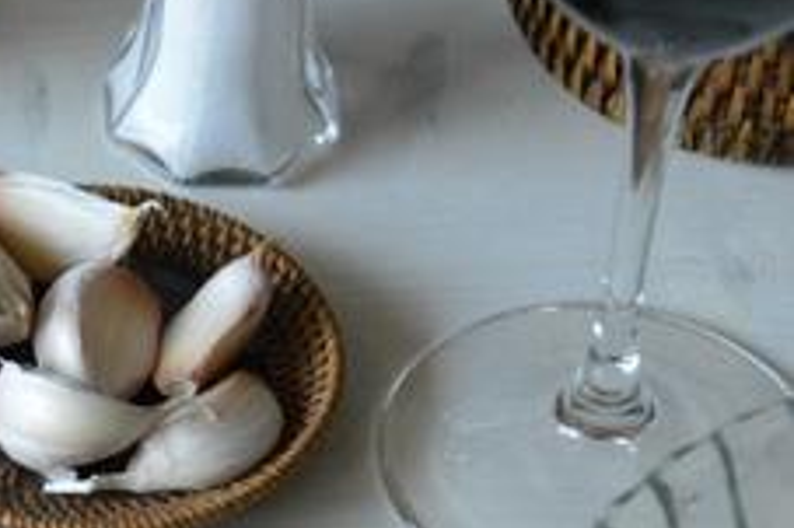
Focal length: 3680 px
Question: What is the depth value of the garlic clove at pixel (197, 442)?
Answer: It's roughly 0.678 m from the lens.

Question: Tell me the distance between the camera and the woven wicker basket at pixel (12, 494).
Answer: It's roughly 0.684 m from the lens.

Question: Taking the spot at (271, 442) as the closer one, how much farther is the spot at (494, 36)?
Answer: 0.107 m, approximately.

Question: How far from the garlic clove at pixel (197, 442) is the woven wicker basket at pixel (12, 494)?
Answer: Close to 0.036 m.

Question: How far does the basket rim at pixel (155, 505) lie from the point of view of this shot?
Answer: About 0.678 m.

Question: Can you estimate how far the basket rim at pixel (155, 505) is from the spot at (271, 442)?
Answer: approx 0.026 m

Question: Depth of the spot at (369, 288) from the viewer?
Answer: Somewhere near 0.736 m.

